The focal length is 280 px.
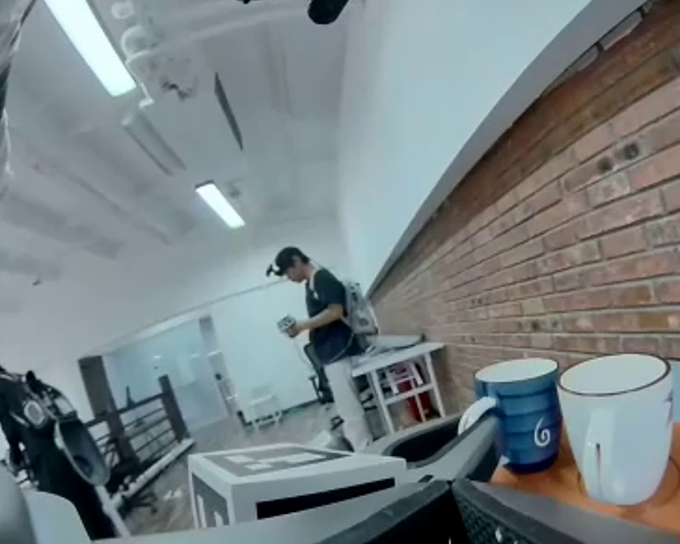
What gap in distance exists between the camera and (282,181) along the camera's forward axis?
12.614 feet

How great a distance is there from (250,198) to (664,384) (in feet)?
14.081

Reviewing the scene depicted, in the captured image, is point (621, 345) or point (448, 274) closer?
point (621, 345)

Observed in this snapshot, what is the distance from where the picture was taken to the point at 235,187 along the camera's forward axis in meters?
3.682

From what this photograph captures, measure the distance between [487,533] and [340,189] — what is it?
12.332 feet

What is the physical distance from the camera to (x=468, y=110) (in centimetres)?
69.2

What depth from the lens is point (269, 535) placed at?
61mm

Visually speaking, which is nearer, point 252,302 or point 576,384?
point 576,384

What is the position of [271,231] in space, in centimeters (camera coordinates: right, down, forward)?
(-102.0, -59.6, 448.8)

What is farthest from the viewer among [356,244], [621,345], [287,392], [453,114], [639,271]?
[287,392]

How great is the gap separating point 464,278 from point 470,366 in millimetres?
481

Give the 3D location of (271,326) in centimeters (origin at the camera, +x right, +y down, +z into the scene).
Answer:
(-102.3, 76.4, 426.5)

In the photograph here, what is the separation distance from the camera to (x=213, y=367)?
4387 millimetres

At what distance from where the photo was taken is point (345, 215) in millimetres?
3552

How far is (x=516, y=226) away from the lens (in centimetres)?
74.9

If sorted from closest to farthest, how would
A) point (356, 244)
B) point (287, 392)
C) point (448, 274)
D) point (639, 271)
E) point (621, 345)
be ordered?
point (639, 271), point (621, 345), point (448, 274), point (356, 244), point (287, 392)

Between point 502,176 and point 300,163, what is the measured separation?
310.3cm

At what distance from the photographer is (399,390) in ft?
5.347

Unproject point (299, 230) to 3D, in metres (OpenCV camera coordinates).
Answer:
(-0.608, -0.617, 4.467)

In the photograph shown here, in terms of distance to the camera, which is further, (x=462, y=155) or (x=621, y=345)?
(x=462, y=155)

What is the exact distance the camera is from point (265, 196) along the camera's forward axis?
13.329 feet

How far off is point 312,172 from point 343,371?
2797mm

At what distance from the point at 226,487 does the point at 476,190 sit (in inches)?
42.39
